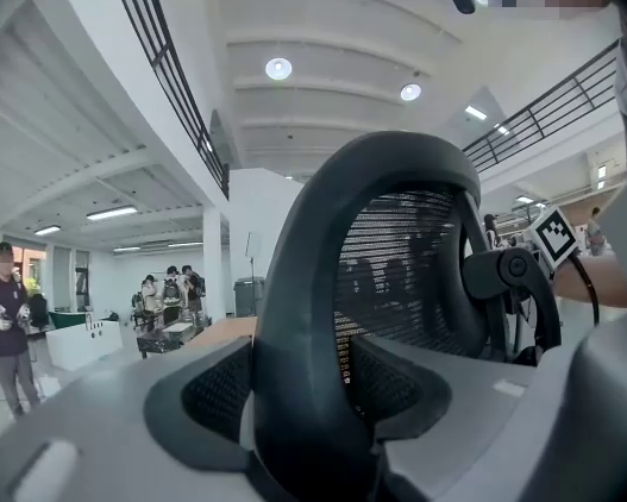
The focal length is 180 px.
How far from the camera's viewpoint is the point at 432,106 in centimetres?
426.3

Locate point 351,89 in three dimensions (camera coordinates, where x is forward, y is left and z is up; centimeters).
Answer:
(435.2, -123.3, 492.1)

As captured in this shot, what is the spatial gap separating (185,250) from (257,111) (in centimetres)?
509.4

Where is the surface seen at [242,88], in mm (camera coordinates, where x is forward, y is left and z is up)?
(3788, 1944, 4612)

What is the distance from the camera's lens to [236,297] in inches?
110.10

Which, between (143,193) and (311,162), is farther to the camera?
(311,162)

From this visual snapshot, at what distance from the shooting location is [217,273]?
2644 millimetres

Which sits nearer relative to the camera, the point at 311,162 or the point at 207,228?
the point at 207,228

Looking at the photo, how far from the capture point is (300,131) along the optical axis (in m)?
5.94

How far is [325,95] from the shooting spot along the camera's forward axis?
4544 mm

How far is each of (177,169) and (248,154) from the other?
240.87 inches

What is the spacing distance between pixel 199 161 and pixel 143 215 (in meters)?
2.26

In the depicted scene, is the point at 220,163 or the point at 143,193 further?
the point at 220,163

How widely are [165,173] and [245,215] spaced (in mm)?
1985

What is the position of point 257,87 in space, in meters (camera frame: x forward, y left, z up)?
(3.863, 1.508, 4.641)

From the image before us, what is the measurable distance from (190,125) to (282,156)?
5874 millimetres

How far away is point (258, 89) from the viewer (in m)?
3.96

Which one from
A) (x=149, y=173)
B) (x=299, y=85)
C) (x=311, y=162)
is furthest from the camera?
(x=311, y=162)

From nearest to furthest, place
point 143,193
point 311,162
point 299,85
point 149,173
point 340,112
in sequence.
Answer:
point 149,173, point 143,193, point 299,85, point 340,112, point 311,162

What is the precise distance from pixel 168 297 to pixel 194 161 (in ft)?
8.15

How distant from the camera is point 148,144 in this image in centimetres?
108.7

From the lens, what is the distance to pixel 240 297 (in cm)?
278.6

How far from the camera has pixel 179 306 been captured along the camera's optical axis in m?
2.76
